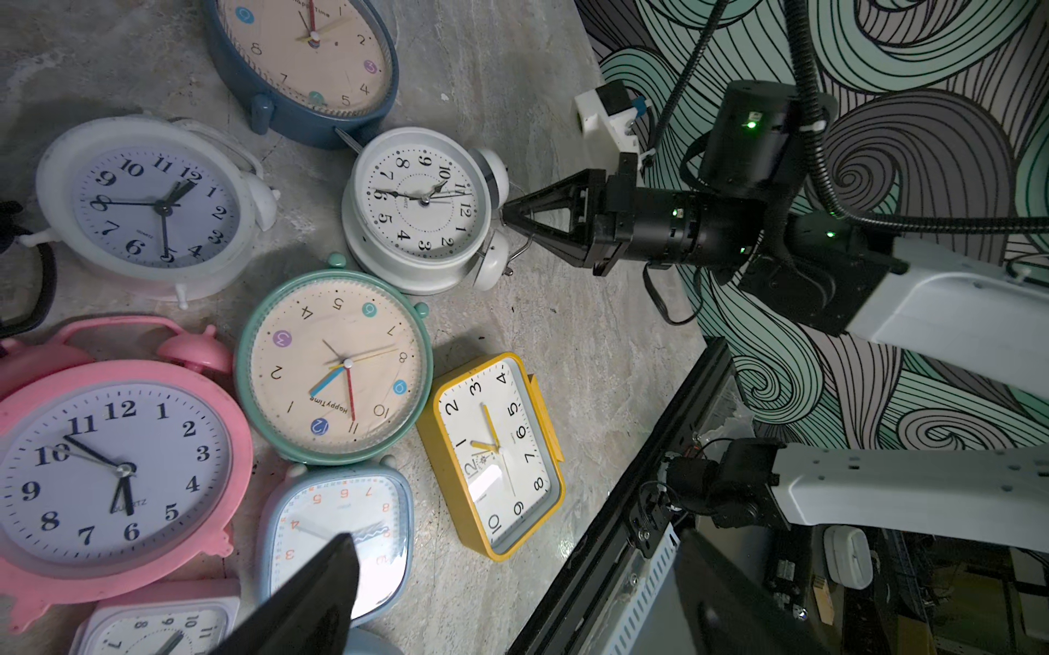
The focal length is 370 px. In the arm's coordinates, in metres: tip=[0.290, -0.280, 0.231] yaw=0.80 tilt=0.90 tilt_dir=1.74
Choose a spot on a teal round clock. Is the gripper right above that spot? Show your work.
Teal round clock: pixel (333, 351)
Where the gripper would land: (344, 469)
Gap right in the image ~ -0.014 m
Gap up in the image ~ 0.074 m
Image right, in the arm's axes = (cos(yaw), sin(yaw)) = (cos(0.80), sin(0.80)) = (0.697, 0.717)
Image up, in the arm's axes = (-sin(yaw), cos(yaw)) = (-0.717, 0.697)
Move = gap right * image right + gap up * image up = -0.014 * (0.697, 0.717) + 0.074 * (-0.717, 0.697) = (-0.063, 0.042) m
New position = tip + move = (0.290, -0.280) + (-0.063, 0.042) = (0.227, -0.238) m
Distance to move = sqrt((-0.063)**2 + 0.042**2) = 0.076 m
Lined up (within 0.02 m)? 0.076 >= 0.02, so no
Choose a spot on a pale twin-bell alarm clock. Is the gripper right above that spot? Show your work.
Pale twin-bell alarm clock: pixel (424, 194)
Where the gripper would land: (344, 469)
Gap right in the image ~ 0.038 m
Gap up in the image ~ 0.198 m
Image right, in the arm's axes = (cos(yaw), sin(yaw)) = (cos(0.80), sin(0.80)) = (0.697, 0.717)
Image up, in the arm's axes = (-sin(yaw), cos(yaw)) = (-0.717, 0.697)
Move = gap right * image right + gap up * image up = 0.038 * (0.697, 0.717) + 0.198 * (-0.717, 0.697) = (-0.115, 0.165) m
New position = tip + move = (0.290, -0.280) + (-0.115, 0.165) = (0.175, -0.115) m
Distance to move = sqrt((-0.115)**2 + 0.165**2) = 0.201 m
Lined up (within 0.02 m)? 0.201 >= 0.02, so no
